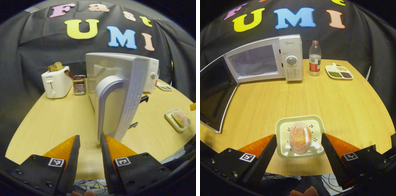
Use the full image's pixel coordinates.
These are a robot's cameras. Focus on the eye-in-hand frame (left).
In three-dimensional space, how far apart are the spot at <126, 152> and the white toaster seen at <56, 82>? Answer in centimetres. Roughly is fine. 47
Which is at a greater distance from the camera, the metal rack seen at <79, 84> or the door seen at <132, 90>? metal rack
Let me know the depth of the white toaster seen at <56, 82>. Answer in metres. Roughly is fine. 0.43
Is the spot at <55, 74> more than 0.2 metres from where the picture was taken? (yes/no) Yes
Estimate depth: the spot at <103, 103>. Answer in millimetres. 139
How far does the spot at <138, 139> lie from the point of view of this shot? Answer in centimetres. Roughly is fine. 25
